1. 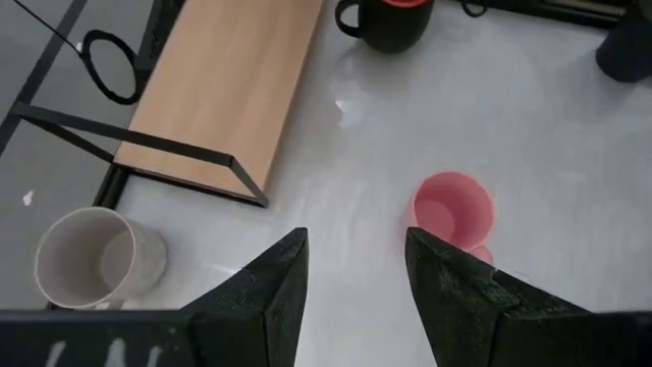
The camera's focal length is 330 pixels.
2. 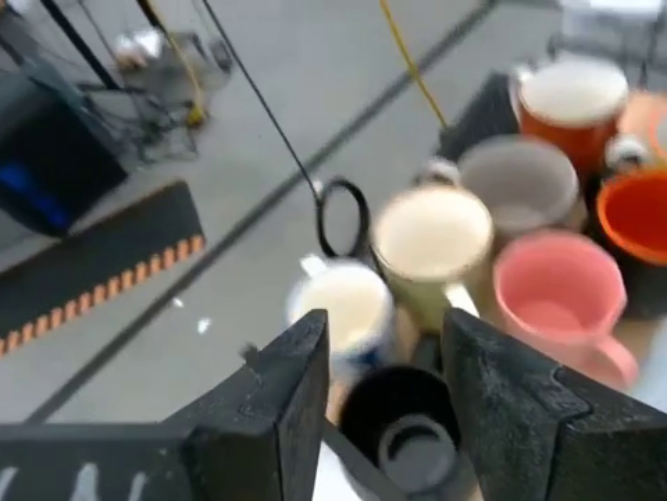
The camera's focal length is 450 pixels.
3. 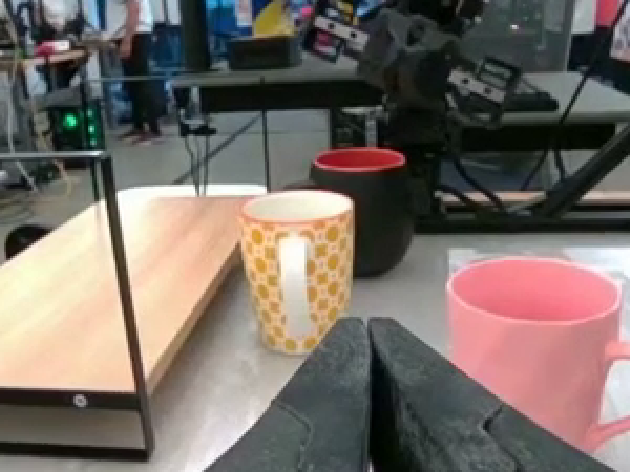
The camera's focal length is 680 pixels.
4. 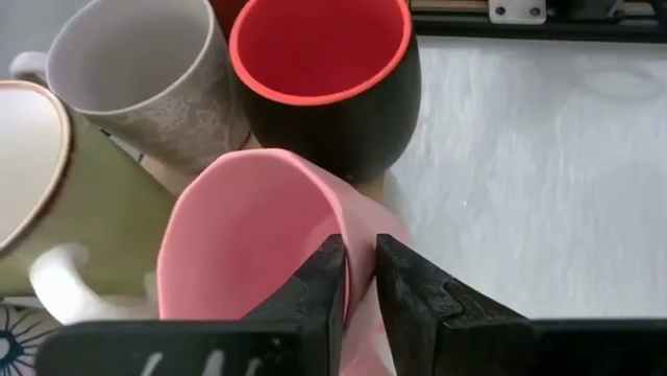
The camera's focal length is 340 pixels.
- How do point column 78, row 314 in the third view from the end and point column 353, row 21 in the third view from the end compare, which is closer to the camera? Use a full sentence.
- In the comparison between point column 78, row 314 in the third view from the end and point column 353, row 21 in the third view from the end, the closer to the camera is point column 78, row 314 in the third view from the end.
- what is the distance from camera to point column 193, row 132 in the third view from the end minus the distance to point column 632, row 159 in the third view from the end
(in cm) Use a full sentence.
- The range offset of point column 193, row 132 in the third view from the end beyond point column 632, row 159 in the third view from the end is 203.0 centimeters.
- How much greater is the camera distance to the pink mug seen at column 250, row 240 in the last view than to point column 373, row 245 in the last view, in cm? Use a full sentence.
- The front-to-back separation from point column 373, row 245 in the last view back to the pink mug seen at column 250, row 240 in the last view is 5.0 centimeters.
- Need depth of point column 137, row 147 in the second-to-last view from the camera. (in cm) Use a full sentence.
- The distance between the lens and point column 137, row 147 in the second-to-last view is 427.8 centimeters.
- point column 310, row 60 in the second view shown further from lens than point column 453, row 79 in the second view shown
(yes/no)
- yes
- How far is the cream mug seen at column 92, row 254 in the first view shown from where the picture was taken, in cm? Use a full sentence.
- Along the camera's viewing axis, the cream mug seen at column 92, row 254 in the first view shown is 39.6 centimeters out.
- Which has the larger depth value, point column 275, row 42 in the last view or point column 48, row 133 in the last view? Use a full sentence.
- Of point column 275, row 42 in the last view and point column 48, row 133 in the last view, the camera is farther from point column 275, row 42 in the last view.
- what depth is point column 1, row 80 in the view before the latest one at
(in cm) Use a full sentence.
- The estimated depth of point column 1, row 80 in the view before the latest one from the camera is 394.1 centimeters.
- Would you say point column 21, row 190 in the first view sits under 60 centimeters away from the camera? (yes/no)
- no
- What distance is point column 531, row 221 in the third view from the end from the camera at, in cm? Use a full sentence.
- Along the camera's viewing axis, point column 531, row 221 in the third view from the end is 37.3 centimeters out.
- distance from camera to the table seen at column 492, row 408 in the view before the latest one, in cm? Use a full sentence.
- From the lens, the table seen at column 492, row 408 in the view before the latest one is about 7.5 centimeters away.
